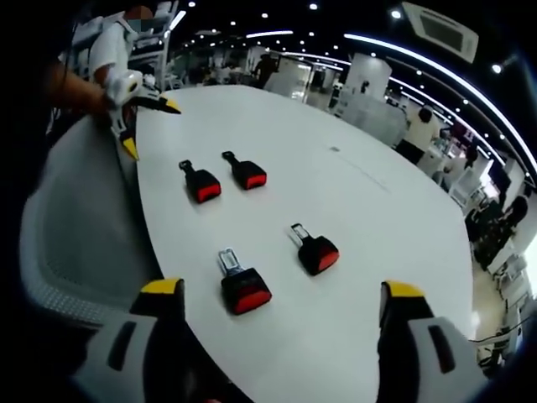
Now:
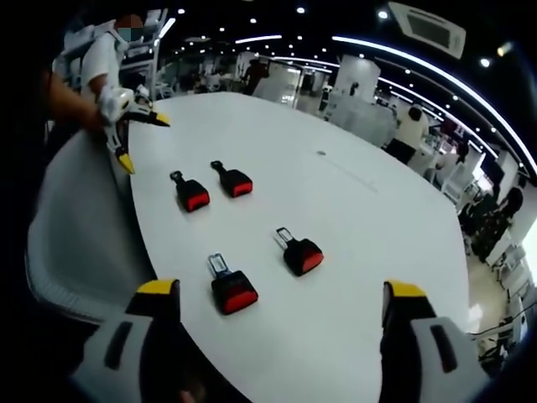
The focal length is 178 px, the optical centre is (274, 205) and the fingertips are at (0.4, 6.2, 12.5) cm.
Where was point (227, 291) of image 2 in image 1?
[238, 290]
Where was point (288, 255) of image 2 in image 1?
[302, 253]
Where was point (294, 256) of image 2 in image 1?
[309, 254]
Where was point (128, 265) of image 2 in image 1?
[132, 264]
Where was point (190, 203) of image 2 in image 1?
[201, 194]
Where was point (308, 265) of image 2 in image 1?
[324, 264]
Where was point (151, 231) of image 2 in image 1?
[157, 223]
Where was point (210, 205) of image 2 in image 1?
[221, 196]
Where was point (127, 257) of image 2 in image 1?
[131, 255]
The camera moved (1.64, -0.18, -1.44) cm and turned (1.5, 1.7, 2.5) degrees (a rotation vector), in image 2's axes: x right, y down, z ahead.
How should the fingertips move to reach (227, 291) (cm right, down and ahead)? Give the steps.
Match in image 1: (238, 290)
Lens distortion: too large to triangulate
Depth by eye ~ 18.7 cm
Right of the camera ~ -5.5 cm
Down from the camera ~ 10.2 cm
From the fingertips = (right, down, depth) - fingertips = (-5.5, 10.2, 18.7) - (0.4, 6.2, 12.5) = (-5.9, 4.0, 6.2) cm
Between the fingers? no
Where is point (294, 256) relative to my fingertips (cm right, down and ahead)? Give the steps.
Match in image 1: (309, 254)
Lens distortion: too large to triangulate
Depth by eye ~ 24.8 cm
Right of the camera ~ 2.9 cm
Down from the camera ~ 7.4 cm
From the fingertips = (right, down, depth) - fingertips = (2.9, 7.4, 24.8) - (0.4, 6.2, 12.5) = (2.5, 1.2, 12.3) cm
Between the fingers? no
